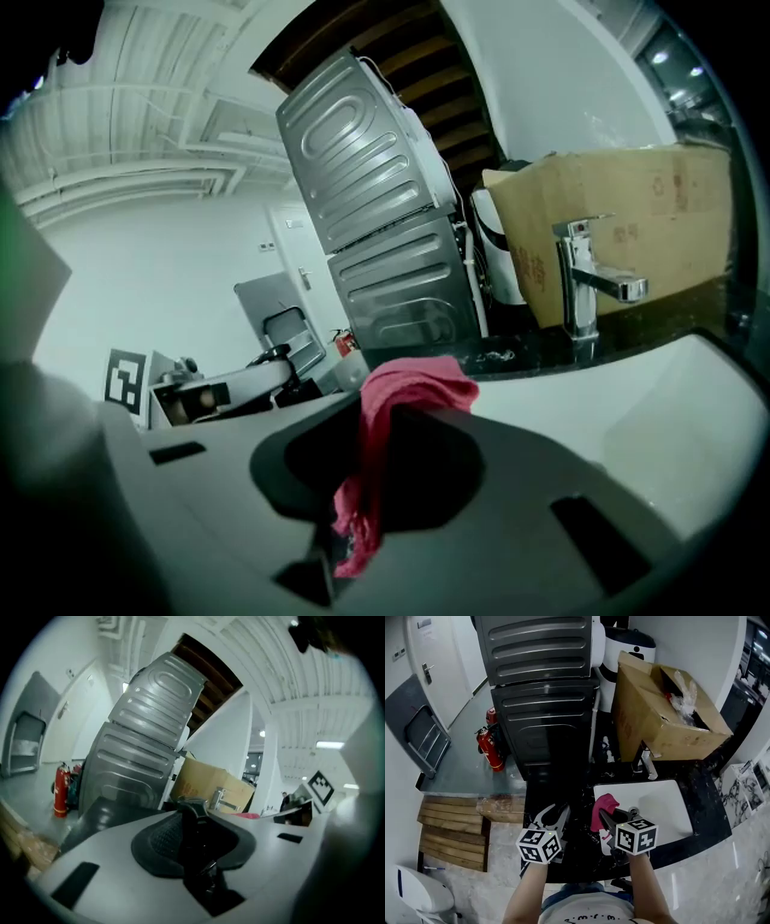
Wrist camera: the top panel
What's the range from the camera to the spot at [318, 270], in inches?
99.4in
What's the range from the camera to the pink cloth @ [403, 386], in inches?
3.7in
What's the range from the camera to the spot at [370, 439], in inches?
3.3in
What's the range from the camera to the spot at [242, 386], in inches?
4.9in
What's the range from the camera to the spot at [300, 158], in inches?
23.7in
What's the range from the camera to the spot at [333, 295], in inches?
105.0in
